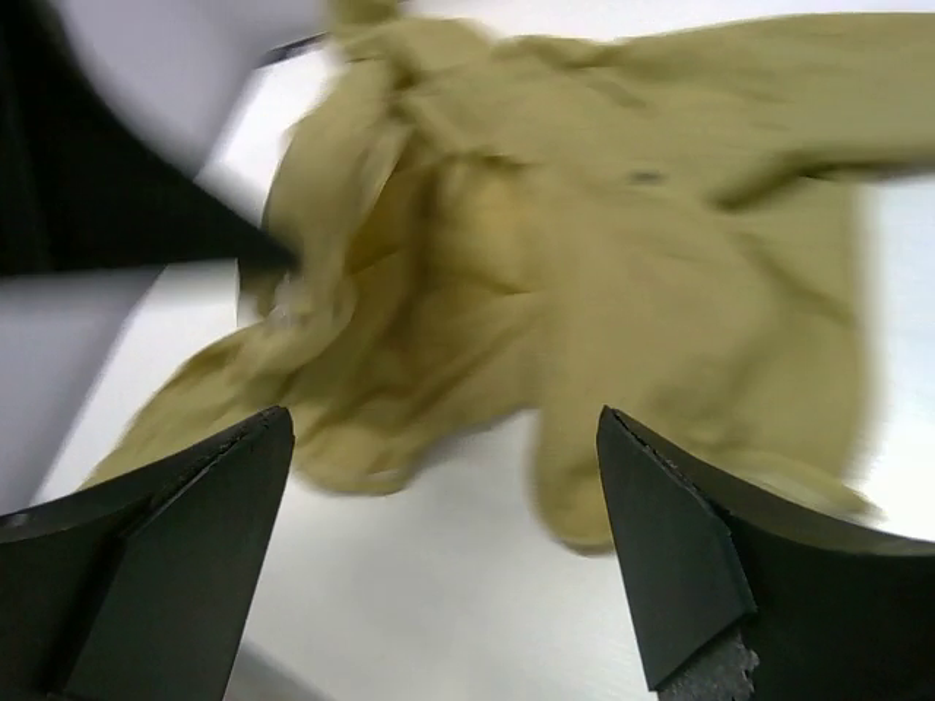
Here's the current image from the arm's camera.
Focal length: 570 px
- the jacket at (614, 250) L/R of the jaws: right
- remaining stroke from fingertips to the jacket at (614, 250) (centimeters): 20.1
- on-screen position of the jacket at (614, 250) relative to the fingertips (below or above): above
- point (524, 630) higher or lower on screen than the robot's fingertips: lower
